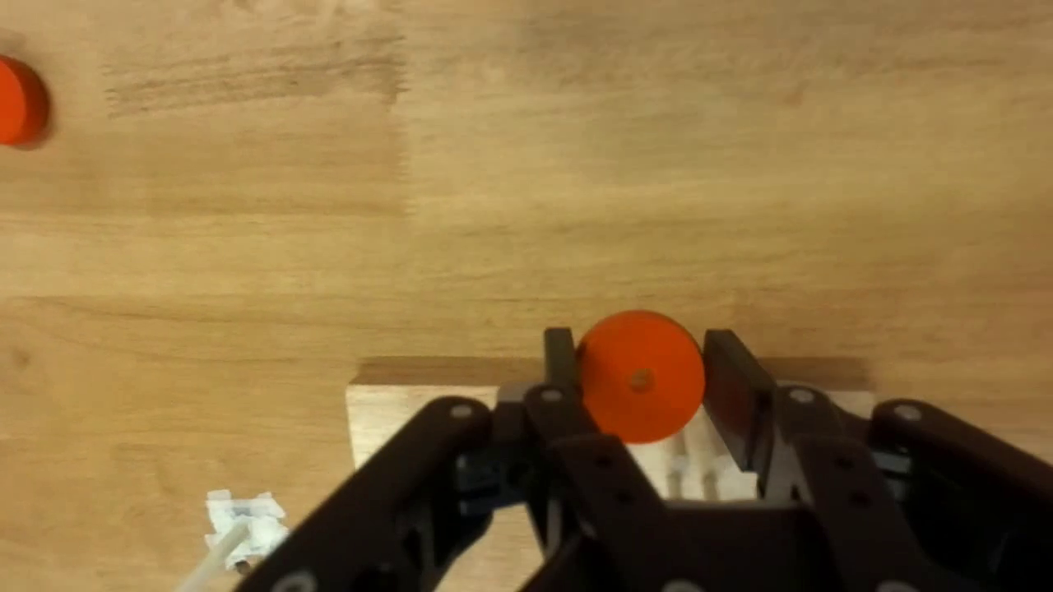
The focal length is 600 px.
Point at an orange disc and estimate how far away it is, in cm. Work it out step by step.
Location: (16, 102)
Opposite edges: (25, 63), (25, 148)
Apparent span = 148 - 63 = 85 px
True span ≈ 3.6 cm
Depth = focal length × true span / apparent span = 600 × 3.6 / 85 = 25.4 cm
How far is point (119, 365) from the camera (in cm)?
29.2
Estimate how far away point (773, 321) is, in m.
0.24
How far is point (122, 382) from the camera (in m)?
0.29
